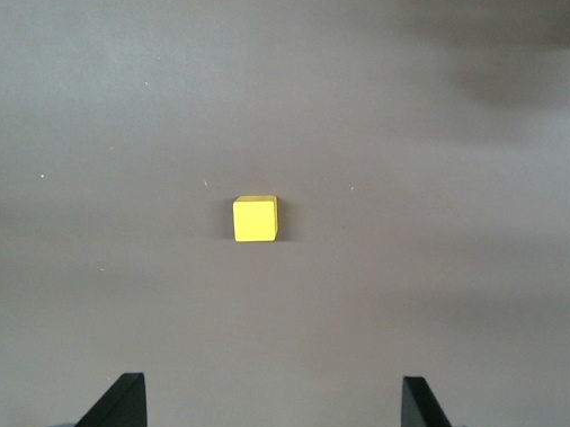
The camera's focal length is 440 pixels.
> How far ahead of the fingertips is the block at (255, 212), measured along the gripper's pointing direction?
0.371 meters.
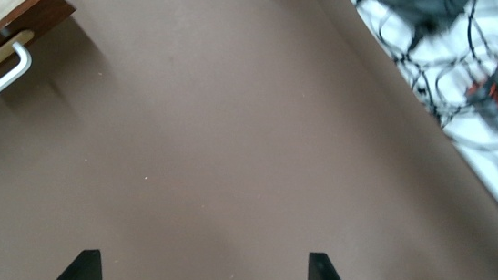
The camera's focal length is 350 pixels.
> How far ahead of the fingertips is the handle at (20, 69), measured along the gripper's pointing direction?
0.283 meters.
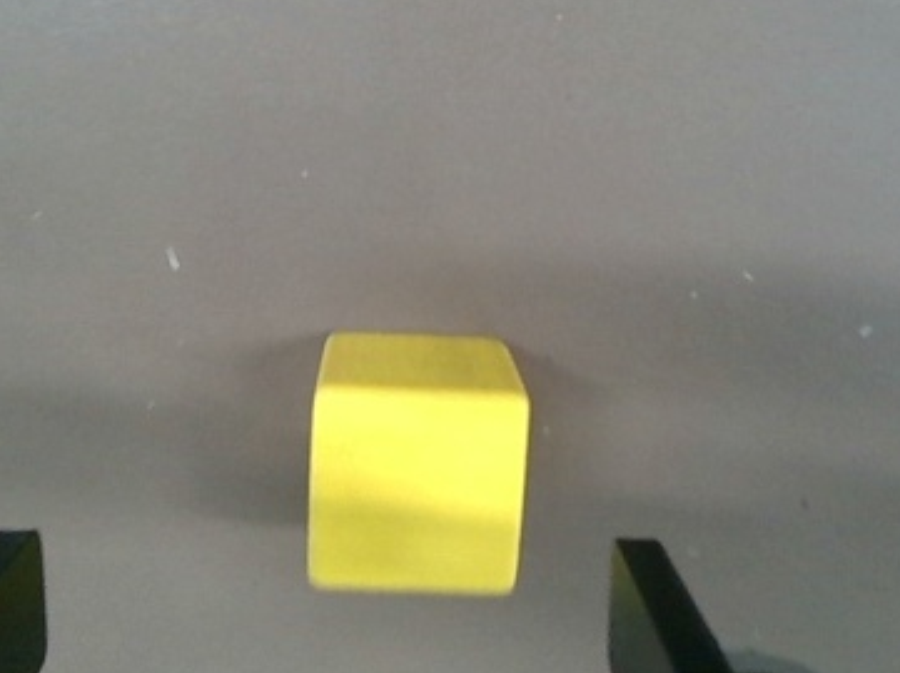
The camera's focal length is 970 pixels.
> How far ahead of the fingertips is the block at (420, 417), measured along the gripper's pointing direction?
0.058 meters.
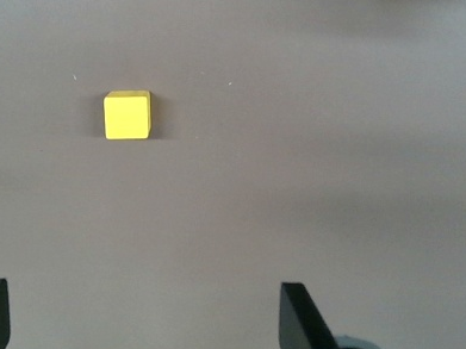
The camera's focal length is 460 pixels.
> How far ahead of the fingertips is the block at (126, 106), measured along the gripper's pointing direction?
0.371 meters.
